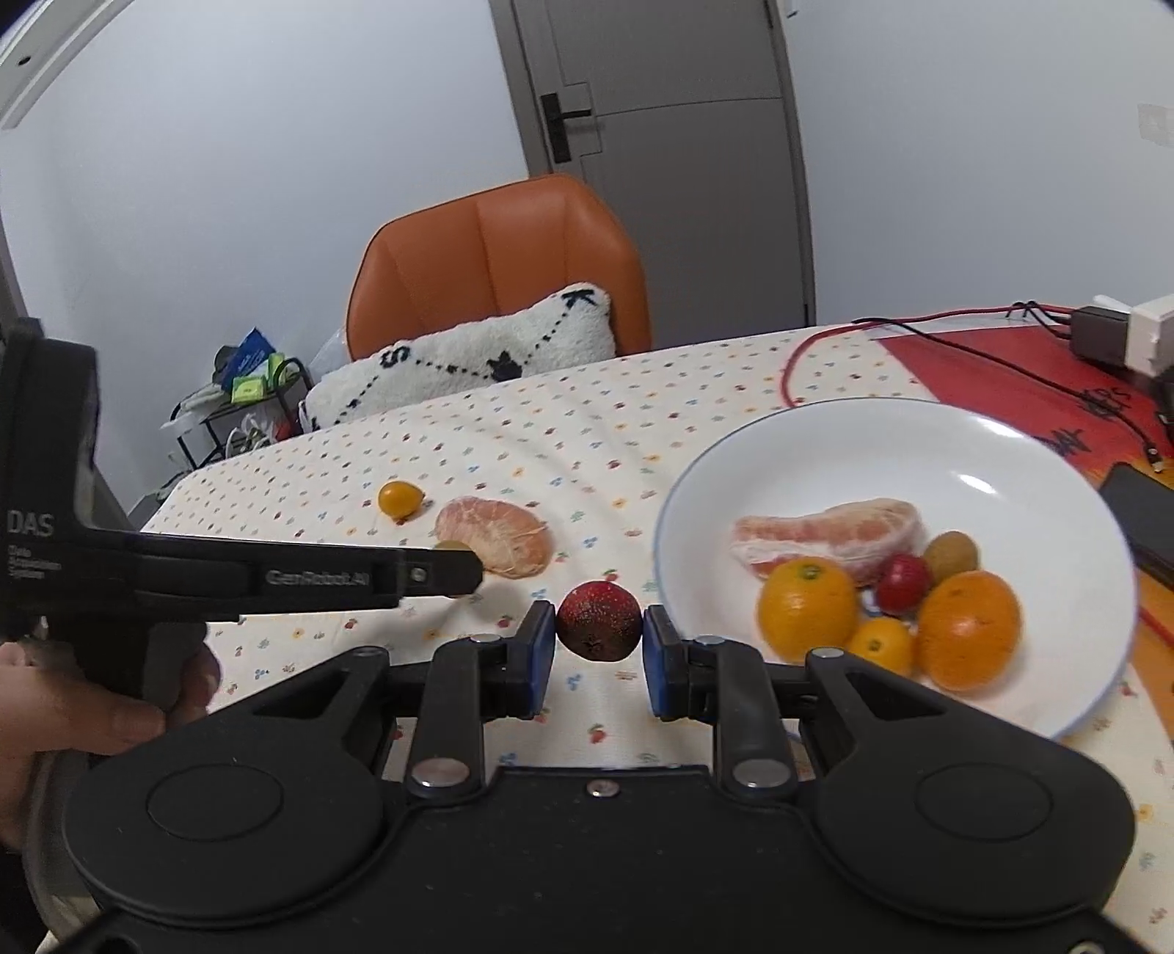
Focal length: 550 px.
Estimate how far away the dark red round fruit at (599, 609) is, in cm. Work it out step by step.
Actual size: about 2.1 cm
Endpoints: (599, 581), (599, 660)
Apparent size = 660 - 581 = 79 px
Distance = focal length * actual size / apparent size = 550 * 2.1 / 79 = 14.6 cm
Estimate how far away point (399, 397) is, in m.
0.736
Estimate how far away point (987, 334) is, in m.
0.397
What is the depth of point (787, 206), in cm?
159.0
